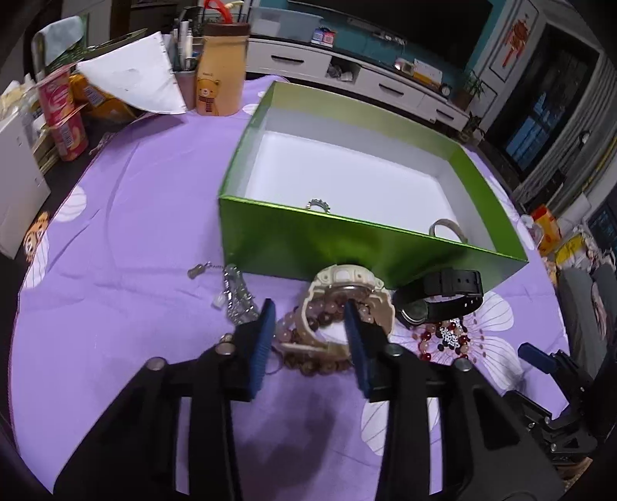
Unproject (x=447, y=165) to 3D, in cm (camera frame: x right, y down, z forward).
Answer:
(21.2, -12.1, 30.4)

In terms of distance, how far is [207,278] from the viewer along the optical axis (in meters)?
0.16

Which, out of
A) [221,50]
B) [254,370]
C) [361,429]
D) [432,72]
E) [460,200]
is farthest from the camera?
[432,72]

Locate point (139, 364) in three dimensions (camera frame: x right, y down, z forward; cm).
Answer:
(-10.9, 7.8, 10.9)

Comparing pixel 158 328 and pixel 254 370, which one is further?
pixel 158 328

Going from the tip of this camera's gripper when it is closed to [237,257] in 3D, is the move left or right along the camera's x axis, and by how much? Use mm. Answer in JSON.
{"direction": "left", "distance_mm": 46}

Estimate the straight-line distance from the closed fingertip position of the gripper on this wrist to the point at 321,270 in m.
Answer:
0.04

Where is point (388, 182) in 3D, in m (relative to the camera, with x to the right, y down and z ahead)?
(0.101, -0.079, 0.281)

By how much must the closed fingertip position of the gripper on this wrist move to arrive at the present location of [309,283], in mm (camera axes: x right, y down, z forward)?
(1, -6, 47)

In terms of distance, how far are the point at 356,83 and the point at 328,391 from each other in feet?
6.32

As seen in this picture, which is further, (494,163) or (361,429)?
(494,163)

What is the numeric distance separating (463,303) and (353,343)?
0.13 meters

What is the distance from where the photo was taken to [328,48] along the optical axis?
4.187ft

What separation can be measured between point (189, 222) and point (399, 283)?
180 mm

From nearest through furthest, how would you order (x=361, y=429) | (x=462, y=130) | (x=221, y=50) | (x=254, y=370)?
(x=254, y=370), (x=361, y=429), (x=221, y=50), (x=462, y=130)

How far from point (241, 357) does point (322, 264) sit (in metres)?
0.09

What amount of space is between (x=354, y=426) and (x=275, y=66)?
6.144 feet

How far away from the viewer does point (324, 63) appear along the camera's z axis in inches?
52.63

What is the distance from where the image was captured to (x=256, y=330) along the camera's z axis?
8.9 cm

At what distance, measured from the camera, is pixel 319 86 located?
1526 millimetres

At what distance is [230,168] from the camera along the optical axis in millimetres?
120

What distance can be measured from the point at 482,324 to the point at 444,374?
19.7 centimetres

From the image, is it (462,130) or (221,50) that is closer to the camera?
(221,50)

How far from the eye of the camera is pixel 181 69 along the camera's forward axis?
0.23 meters

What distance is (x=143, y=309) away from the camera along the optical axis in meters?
0.13

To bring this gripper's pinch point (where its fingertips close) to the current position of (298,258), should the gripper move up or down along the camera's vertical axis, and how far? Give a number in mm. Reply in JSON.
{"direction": "up", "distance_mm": 26}

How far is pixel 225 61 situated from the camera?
0.22 meters
